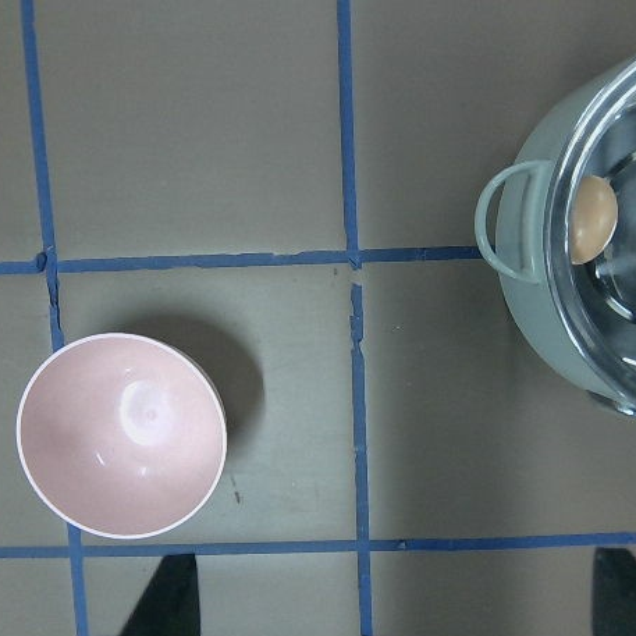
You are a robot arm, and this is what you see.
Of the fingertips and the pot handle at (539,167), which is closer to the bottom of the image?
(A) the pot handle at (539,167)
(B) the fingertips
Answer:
(B)
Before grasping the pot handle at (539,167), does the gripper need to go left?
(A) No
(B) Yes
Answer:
(A)
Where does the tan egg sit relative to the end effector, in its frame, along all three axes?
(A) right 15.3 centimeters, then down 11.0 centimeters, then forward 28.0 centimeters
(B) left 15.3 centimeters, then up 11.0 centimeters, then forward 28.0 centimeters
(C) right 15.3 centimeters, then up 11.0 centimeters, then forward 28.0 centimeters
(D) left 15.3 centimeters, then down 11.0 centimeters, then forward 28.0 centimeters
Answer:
(C)
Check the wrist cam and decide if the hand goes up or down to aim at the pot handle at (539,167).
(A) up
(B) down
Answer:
(A)
